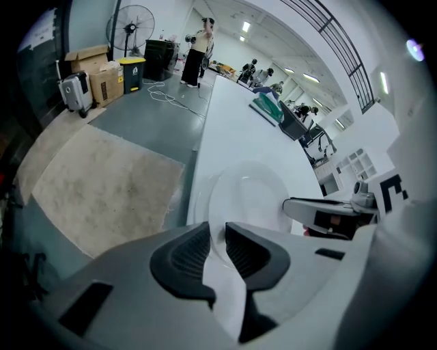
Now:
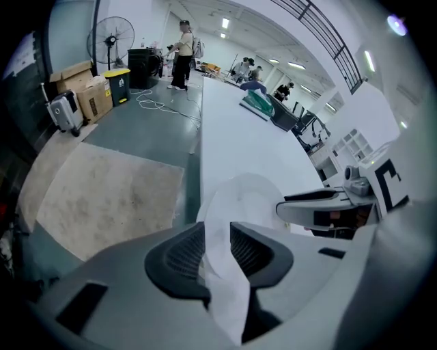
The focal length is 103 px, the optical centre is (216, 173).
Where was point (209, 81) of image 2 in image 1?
[220, 80]
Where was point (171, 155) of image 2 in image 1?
[174, 149]
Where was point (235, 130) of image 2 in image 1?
[240, 130]
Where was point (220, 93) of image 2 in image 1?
[230, 93]
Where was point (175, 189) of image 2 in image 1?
[172, 183]
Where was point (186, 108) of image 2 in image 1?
[195, 105]
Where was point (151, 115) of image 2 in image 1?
[160, 108]
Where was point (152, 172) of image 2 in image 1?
[152, 164]
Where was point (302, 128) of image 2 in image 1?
[309, 141]
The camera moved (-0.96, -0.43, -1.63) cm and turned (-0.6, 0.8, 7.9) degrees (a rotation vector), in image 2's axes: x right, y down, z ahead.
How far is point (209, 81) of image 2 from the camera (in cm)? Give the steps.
Same point in image 1: (220, 80)
Lens distortion: too large to triangulate
Depth by eye ≈ 49.4 cm
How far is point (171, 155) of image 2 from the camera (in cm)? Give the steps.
Same point in image 1: (174, 149)
Lens distortion: small
Without the rotation = (174, 149) rotated by (0.6, -0.8, -7.9) degrees = (169, 154)
Shift in x = 169 - 171 = -2 px, too small to triangulate
Depth by eye ≈ 99.8 cm
